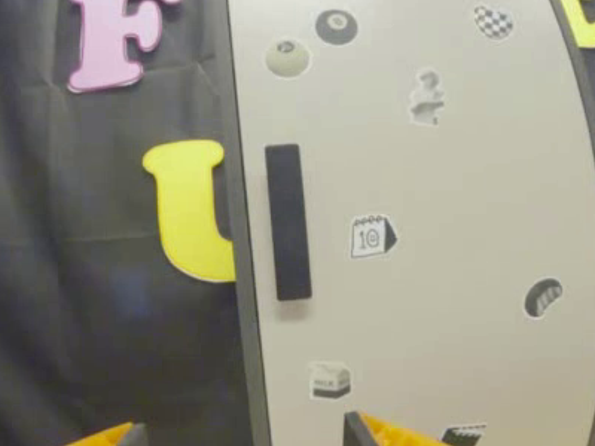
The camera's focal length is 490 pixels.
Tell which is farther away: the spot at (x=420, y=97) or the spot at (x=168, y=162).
The farther one is the spot at (x=168, y=162).
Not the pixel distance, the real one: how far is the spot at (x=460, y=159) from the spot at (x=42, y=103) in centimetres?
Approximately 101.2 centimeters.
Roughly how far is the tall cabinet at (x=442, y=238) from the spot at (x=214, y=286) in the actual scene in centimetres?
~65.2 centimeters
